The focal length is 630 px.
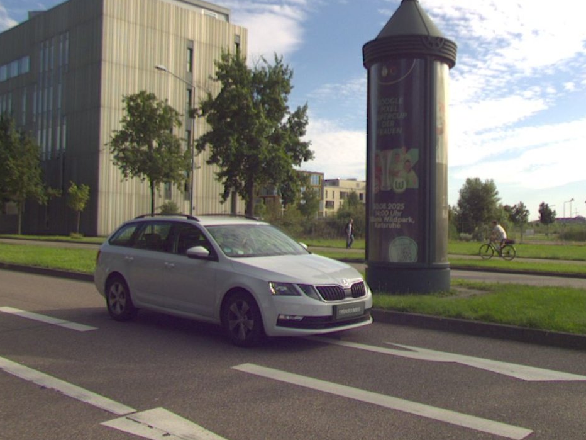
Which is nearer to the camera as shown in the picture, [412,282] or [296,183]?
[412,282]

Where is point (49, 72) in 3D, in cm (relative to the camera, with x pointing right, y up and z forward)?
(-2565, 1523, 6780)

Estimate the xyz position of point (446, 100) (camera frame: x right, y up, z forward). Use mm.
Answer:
(2731, 2064, 10928)

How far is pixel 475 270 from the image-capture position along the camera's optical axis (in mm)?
22818

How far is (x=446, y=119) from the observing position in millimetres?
10902

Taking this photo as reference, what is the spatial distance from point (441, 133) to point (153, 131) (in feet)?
103

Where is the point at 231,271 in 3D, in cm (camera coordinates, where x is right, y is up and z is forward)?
(-70, -57, 730)

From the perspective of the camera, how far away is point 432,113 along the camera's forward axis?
10.5m

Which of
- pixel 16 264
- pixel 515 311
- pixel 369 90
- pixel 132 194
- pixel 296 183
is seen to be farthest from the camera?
pixel 132 194

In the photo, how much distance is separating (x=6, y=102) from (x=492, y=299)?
7668cm

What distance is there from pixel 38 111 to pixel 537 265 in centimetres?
5919

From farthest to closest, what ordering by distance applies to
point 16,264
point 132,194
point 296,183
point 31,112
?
point 31,112
point 132,194
point 296,183
point 16,264

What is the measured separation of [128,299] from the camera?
8730 millimetres

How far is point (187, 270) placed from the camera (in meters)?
7.77

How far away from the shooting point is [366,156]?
11.2 meters

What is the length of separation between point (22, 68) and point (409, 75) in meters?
72.0

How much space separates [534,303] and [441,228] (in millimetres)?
2398

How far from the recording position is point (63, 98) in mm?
65194

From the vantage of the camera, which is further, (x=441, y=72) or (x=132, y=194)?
(x=132, y=194)

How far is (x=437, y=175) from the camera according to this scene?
10.6m

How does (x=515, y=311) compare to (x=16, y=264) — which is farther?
(x=16, y=264)

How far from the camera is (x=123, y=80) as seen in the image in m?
61.6

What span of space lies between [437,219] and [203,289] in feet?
15.6
